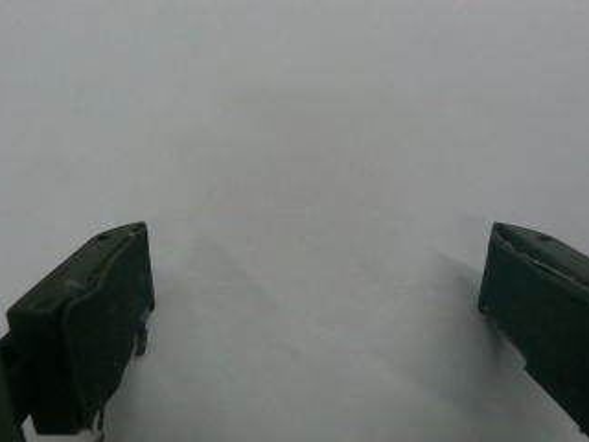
Find the real distance, not the image one, between the spot at (391, 275) and the spot at (286, 290).

about 1.2 inches

Give me the range from the camera to the spot at (138, 279).

about 3.3 inches

How far away from the viewer does the spot at (391, 275) sit?

about 4.6 inches

From where this photo was taken, how far away is the spot at (151, 234)?

about 4.6 inches

Give me the direct distance from the spot at (216, 172) to the spot at (230, 302).

about 1.7 inches

is the camera less than 10 inches away from the spot at (230, 302)
Write 1 for yes and 0 for no.

1

What's the camera's distance to the spot at (216, 172)?

about 5.1 inches

I'd like the distance from the camera to the spot at (74, 28).

about 6.2 inches

